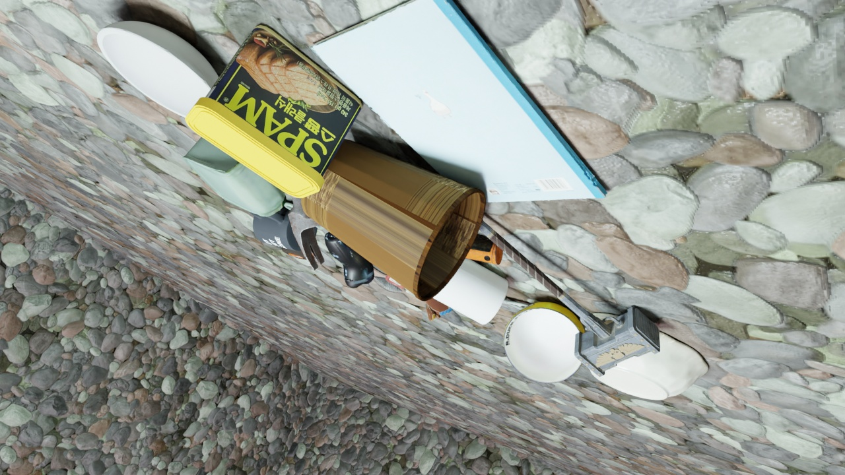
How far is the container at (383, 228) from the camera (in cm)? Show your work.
Opposite edges: (332, 160), (465, 256)
Real span ~ 18.1 cm
Apparent span = sqrt((465 - 332)**2 + (256 - 160)**2) = 164 px
Focal length ~ 610 px
Distance from the camera = focal length * real span / apparent span = 610 * 18.1 / 164 = 67.3 cm
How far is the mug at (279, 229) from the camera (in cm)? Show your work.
Opposite edges: (253, 215), (299, 249)
Real span ~ 9.1 cm
Apparent span = sqrt((299 - 253)**2 + (249 - 215)**2) = 57 px
Distance from the camera = focal length * real span / apparent span = 610 * 9.1 / 57 = 97.4 cm
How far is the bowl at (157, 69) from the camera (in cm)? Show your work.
Opposite edges: (110, 25), (206, 96)
Real span ~ 13.4 cm
Apparent span = sqrt((206 - 110)**2 + (96 - 25)**2) = 119 px
Distance from the camera = focal length * real span / apparent span = 610 * 13.4 / 119 = 68.7 cm
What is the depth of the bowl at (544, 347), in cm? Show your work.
Opposite edges: (546, 301), (546, 383)
Real span ~ 11.9 cm
Apparent span = 383 - 301 = 82 px
Distance from the camera = focal length * real span / apparent span = 610 * 11.9 / 82 = 88.5 cm
